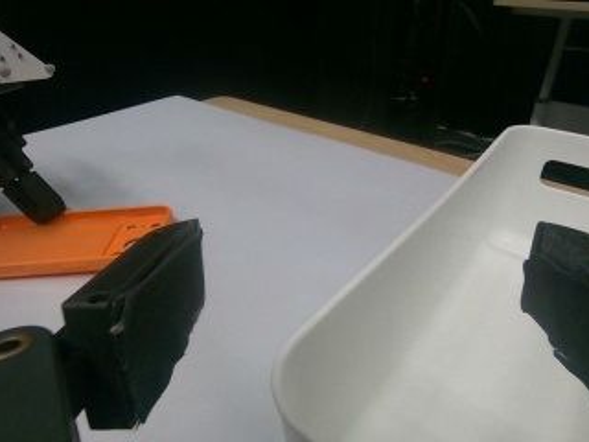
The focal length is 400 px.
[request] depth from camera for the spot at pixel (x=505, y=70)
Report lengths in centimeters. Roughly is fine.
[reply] 188 centimeters
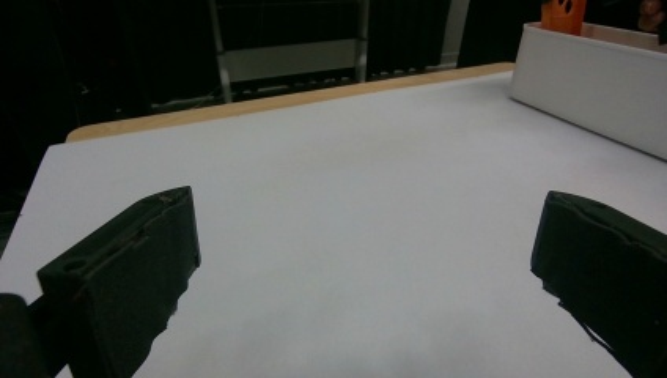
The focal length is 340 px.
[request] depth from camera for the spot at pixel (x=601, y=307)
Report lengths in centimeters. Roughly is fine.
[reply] 7 centimeters
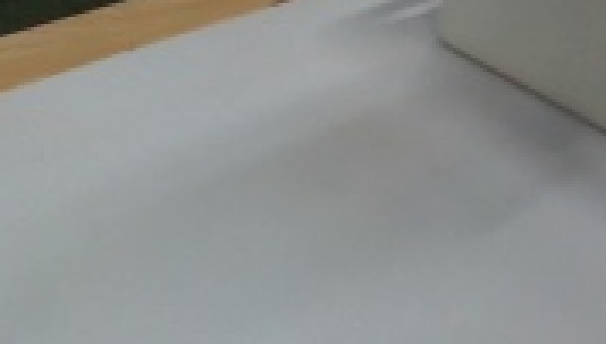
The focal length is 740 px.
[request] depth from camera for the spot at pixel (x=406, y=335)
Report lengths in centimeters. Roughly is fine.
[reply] 29 centimeters
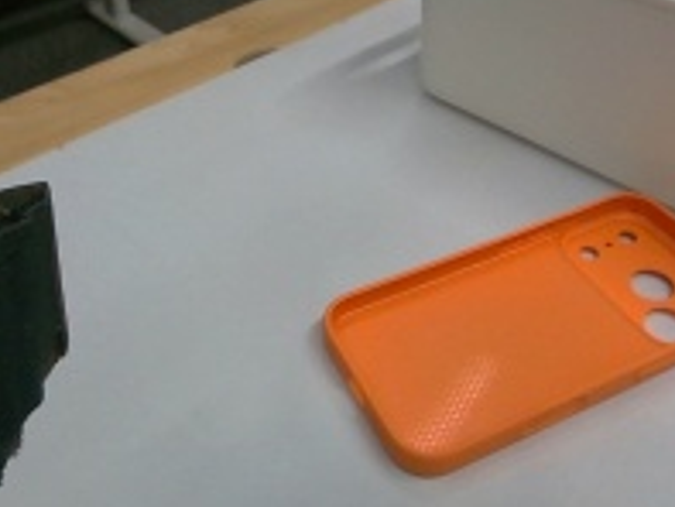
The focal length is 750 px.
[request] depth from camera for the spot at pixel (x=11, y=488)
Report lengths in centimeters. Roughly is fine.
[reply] 23 centimeters
